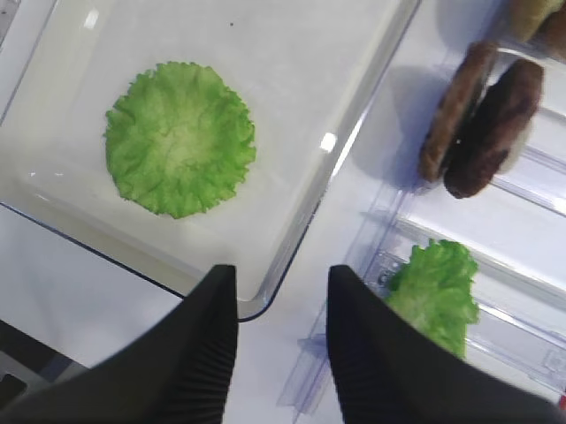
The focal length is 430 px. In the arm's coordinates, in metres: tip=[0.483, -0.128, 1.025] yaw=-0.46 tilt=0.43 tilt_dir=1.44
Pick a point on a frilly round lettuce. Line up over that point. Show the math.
Frilly round lettuce: at (179, 134)
Going straight down, the gripper lands at: (321, 237)
Error right in the image ~ -0.107 m
Error up in the image ~ 0.078 m
Image right, in the arm's axes = (cos(yaw), sin(yaw)) = (cos(-0.46), sin(-0.46)) = (0.896, -0.444)
Image up, in the arm's axes = (-sin(yaw), cos(yaw)) = (0.444, 0.896)
Move = error right * image right + error up * image up = -0.107 * (0.896, -0.444) + 0.078 * (0.444, 0.896) = (-0.061, 0.117) m
Target = tip + move = (0.483, -0.128) + (-0.061, 0.117) = (0.422, -0.011) m
Distance to move = sqrt((-0.061)**2 + 0.117**2) = 0.132 m
Lined up already (within 0.02 m)? 0.132 >= 0.02, so no
